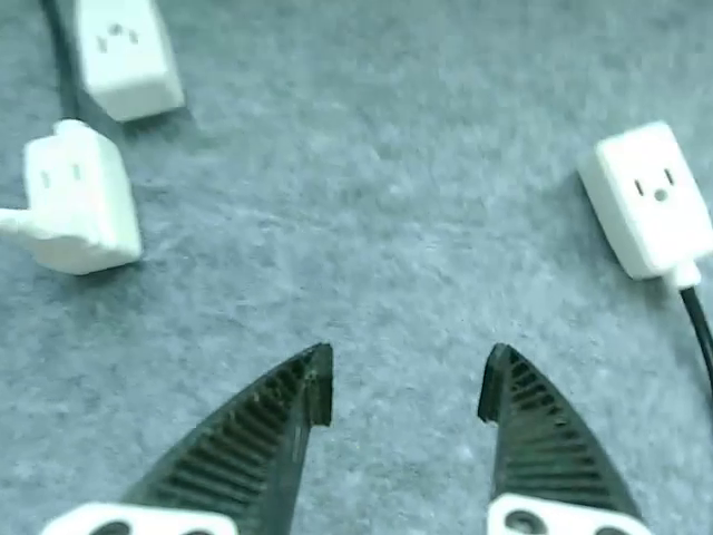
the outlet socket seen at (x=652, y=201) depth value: 7 inches
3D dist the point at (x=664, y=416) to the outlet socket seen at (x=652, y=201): 3 inches
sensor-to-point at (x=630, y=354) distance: 7 inches
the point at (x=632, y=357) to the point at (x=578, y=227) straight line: 2 inches
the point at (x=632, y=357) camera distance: 7 inches
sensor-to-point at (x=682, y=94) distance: 8 inches
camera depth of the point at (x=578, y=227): 8 inches
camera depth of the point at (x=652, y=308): 7 inches
